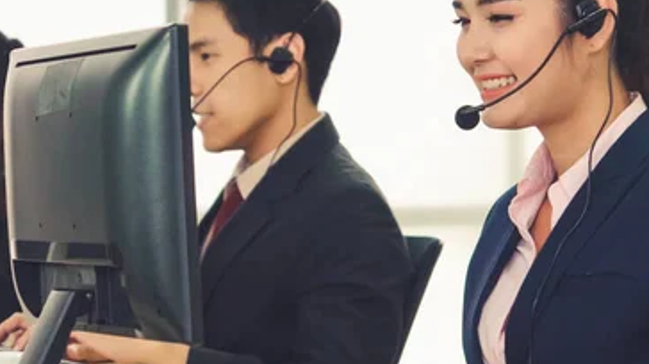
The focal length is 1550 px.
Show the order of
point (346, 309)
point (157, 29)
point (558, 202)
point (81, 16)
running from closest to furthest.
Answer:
point (157, 29) < point (558, 202) < point (346, 309) < point (81, 16)

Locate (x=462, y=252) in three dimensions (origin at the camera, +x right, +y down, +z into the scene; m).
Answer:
(0.55, 0.28, 6.17)

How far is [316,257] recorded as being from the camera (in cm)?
260

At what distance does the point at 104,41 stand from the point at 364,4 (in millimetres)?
4371

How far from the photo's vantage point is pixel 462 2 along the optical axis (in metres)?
1.98

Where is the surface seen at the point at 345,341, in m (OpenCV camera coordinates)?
(0.03, 0.25, 2.46)

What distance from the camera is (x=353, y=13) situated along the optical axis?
236 inches

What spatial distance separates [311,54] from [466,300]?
35.0 inches

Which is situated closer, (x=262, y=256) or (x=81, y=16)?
(x=262, y=256)

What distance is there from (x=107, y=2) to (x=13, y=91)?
3.90 metres

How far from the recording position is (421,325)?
6102 mm

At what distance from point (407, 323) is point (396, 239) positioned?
0.48 ft

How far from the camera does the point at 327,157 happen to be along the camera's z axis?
108 inches

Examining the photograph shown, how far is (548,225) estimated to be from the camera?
79.3 inches

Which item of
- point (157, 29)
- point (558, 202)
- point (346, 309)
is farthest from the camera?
point (346, 309)

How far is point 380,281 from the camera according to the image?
256cm

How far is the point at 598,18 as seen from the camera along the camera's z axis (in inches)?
74.6

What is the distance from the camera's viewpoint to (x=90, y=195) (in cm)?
168

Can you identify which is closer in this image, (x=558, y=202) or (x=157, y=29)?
(x=157, y=29)

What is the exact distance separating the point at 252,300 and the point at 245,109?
364mm

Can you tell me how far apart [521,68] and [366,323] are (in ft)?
2.34

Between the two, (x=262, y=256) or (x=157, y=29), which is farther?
(x=262, y=256)

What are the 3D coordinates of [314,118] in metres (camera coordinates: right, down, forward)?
(-0.02, -0.12, 2.84)
